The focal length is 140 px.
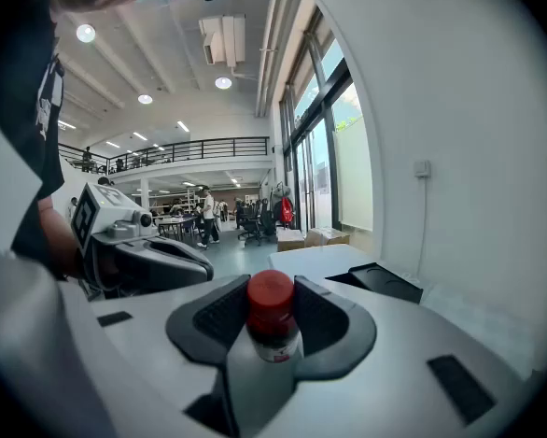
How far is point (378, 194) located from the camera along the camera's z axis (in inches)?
33.47

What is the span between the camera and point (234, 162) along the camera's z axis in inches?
196.67

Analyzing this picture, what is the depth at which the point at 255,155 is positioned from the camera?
5.037m

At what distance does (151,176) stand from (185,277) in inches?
270.33

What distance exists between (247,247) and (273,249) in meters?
0.701

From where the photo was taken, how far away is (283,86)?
329.5cm

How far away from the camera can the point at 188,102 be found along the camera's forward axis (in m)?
4.136

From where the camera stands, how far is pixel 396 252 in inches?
29.32

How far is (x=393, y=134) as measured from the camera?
643 millimetres

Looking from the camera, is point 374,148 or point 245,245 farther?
point 245,245

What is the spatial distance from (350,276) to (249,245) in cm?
337.1

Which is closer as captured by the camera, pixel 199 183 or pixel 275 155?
pixel 275 155

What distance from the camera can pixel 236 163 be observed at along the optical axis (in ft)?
16.428

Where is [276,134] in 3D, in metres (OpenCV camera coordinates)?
(0.107, -2.774, 4.199)

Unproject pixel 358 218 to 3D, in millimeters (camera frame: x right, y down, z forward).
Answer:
(1039, -2, 1563)

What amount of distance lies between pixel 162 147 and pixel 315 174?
625.2 cm

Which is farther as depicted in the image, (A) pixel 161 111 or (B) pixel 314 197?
(A) pixel 161 111

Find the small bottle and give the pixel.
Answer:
[272,318]
